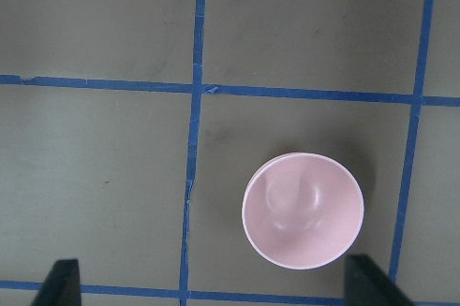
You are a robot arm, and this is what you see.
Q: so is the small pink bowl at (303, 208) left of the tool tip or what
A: nope
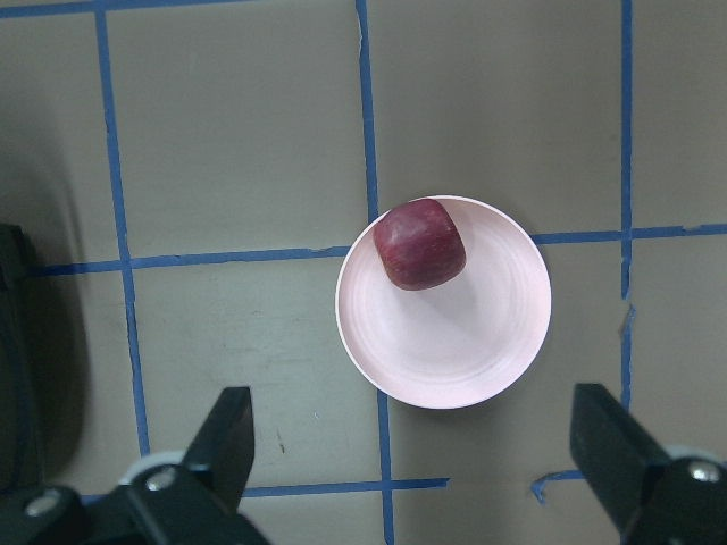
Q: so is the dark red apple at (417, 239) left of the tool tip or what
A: nope
